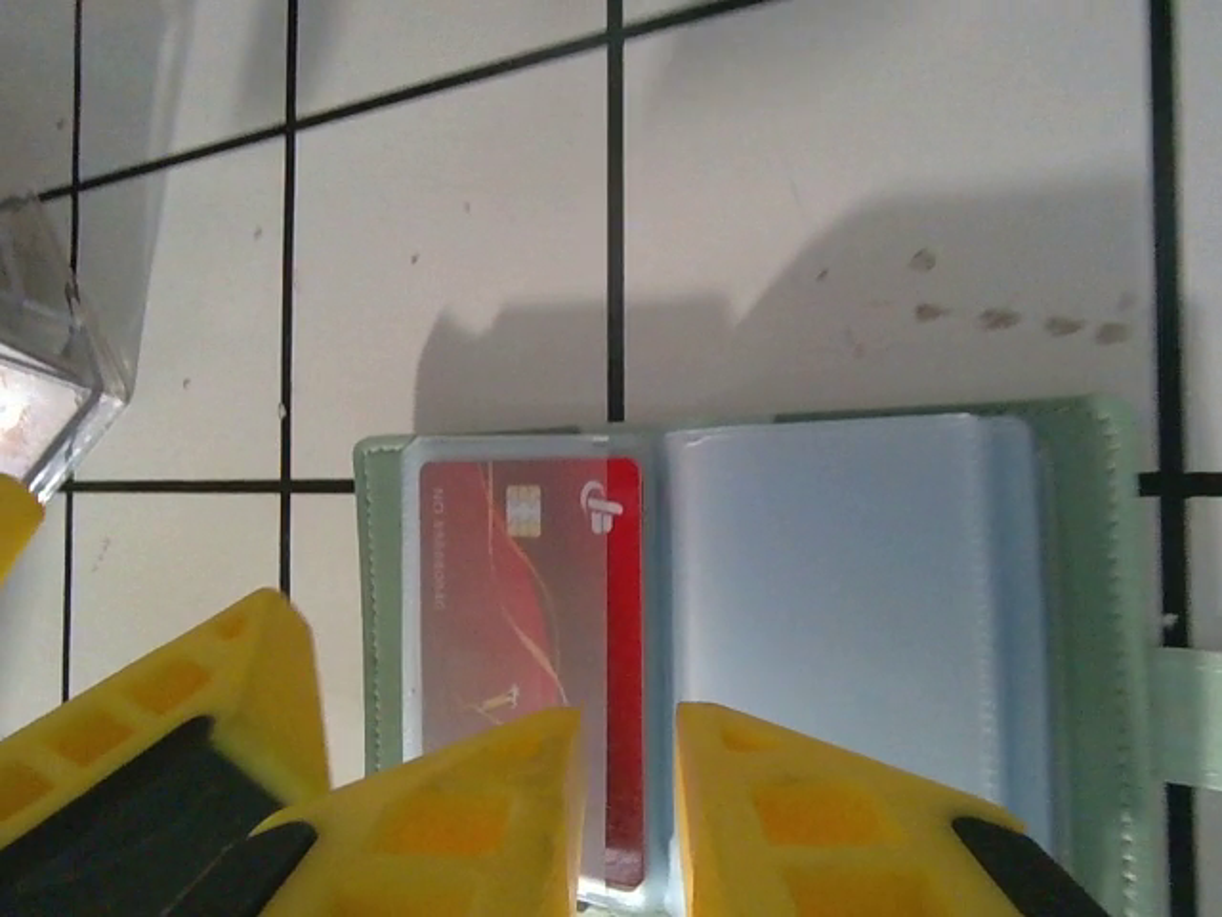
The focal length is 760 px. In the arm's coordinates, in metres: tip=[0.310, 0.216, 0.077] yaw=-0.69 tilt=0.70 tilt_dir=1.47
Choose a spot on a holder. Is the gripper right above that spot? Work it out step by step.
Holder: at (862, 614)
Spot straight below the gripper: (759, 665)
Error right in the picture ~ 0.020 m
Error up in the picture ~ 0.010 m
Picture right, in the arm's axes = (cos(yaw), sin(yaw)) = (cos(-0.69), sin(-0.69)) = (0.771, -0.637)
Picture up, in the arm's axes = (-sin(yaw), cos(yaw)) = (0.637, 0.771)
Move = error right * picture right + error up * picture up = 0.020 * (0.771, -0.637) + 0.010 * (0.637, 0.771) = (0.022, -0.005) m
Target = tip + move = (0.310, 0.216) + (0.022, -0.005) = (0.332, 0.211) m
Distance to move = sqrt(0.022**2 + (-0.005)**2) = 0.023 m
Lined up (within 0.02 m)? 0.023 >= 0.02, so no
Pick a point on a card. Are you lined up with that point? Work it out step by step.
Card: at (516, 593)
Spot straight below the gripper: (759, 665)
Error right in the picture ~ -0.048 m
Error up in the picture ~ 0.015 m
Picture right, in the arm's axes = (cos(yaw), sin(yaw)) = (cos(-0.69), sin(-0.69)) = (0.771, -0.637)
Picture up, in the arm's axes = (-sin(yaw), cos(yaw)) = (0.637, 0.771)
Move = error right * picture right + error up * picture up = -0.048 * (0.771, -0.637) + 0.015 * (0.637, 0.771) = (-0.027, 0.042) m
Target = tip + move = (0.310, 0.216) + (-0.027, 0.042) = (0.283, 0.258) m
Distance to move = sqrt((-0.027)**2 + 0.042**2) = 0.050 m
Lined up (within 0.02 m)? 0.050 >= 0.02, so no
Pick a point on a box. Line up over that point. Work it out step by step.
Box: at (48, 344)
Spot straight below the gripper: (759, 665)
Error right in the picture ~ -0.211 m
Error up in the picture ~ 0.089 m
Picture right, in the arm's axes = (cos(yaw), sin(yaw)) = (cos(-0.69), sin(-0.69)) = (0.771, -0.637)
Picture up, in the arm's axes = (-sin(yaw), cos(yaw)) = (0.637, 0.771)
Move = error right * picture right + error up * picture up = -0.211 * (0.771, -0.637) + 0.089 * (0.637, 0.771) = (-0.106, 0.203) m
Target = tip + move = (0.310, 0.216) + (-0.106, 0.203) = (0.204, 0.419) m
Distance to move = sqrt((-0.106)**2 + 0.203**2) = 0.229 m
Lined up before moving (within 0.02 m)? 0.229 >= 0.02, so no
